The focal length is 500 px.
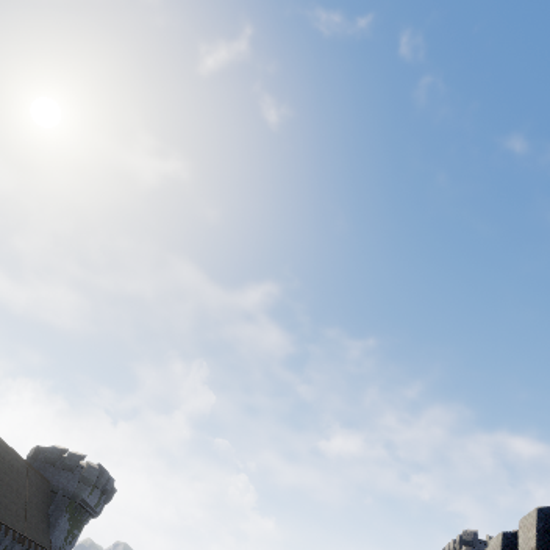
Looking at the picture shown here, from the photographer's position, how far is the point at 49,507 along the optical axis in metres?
47.3

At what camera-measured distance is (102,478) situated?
2006 inches

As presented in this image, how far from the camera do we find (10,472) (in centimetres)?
4090

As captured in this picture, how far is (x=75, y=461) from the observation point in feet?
163

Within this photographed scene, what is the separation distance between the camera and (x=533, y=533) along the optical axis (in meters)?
14.3

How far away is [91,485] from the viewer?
161 ft

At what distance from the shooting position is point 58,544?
4730cm

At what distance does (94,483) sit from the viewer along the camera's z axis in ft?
166
